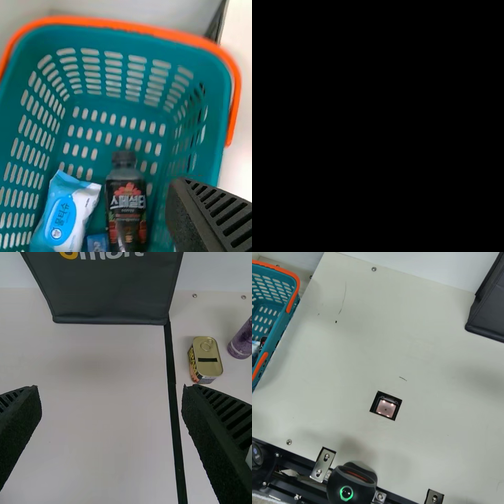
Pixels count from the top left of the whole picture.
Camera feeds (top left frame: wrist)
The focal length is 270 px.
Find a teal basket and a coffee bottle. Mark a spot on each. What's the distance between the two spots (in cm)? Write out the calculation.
Teal basket: pixel (102, 41), depth ≈ 35.5 cm
Coffee bottle: pixel (127, 220), depth ≈ 40.2 cm
Offset in the image plane ≈ 25.1 cm
Depth offset = 40.2 − 35.5 = 4.7 cm
Distance = √(offset in the image plane² + depth offset²) = √(25.1² + 4.7²) = 25.5 cm
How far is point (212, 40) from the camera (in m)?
0.406
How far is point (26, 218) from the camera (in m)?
0.439
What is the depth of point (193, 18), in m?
0.472
